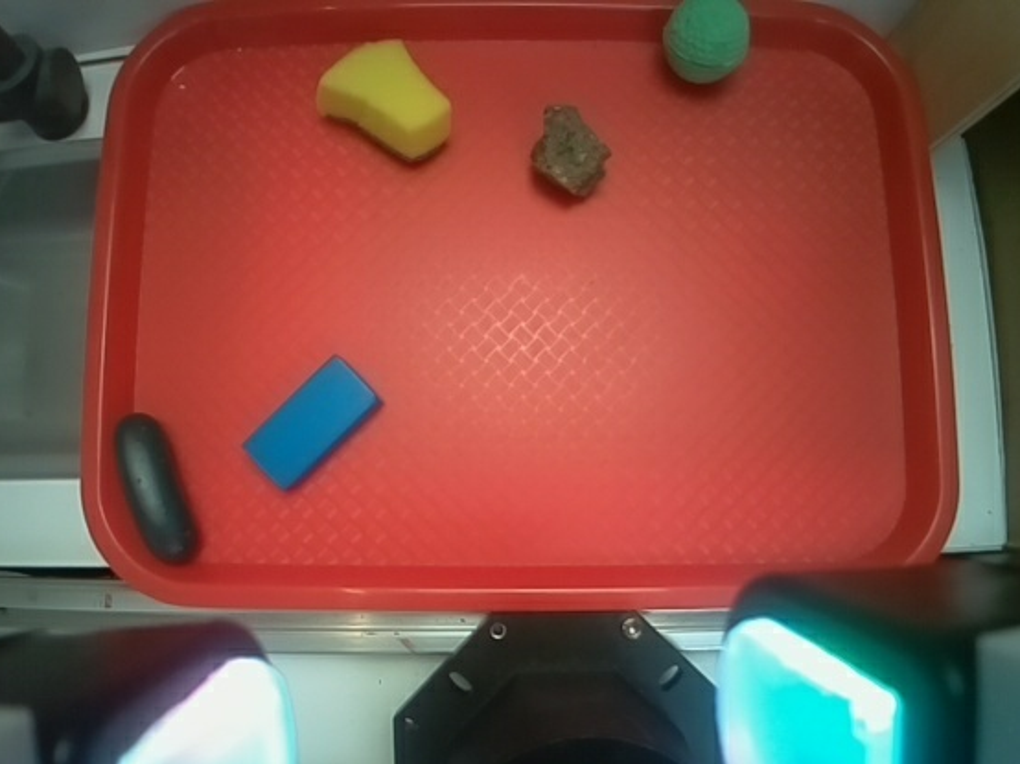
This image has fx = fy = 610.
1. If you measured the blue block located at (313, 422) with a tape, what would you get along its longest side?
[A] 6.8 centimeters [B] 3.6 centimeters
A
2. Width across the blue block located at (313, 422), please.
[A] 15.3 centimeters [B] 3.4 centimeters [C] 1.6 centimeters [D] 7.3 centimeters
B
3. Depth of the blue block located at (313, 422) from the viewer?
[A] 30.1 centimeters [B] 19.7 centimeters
A
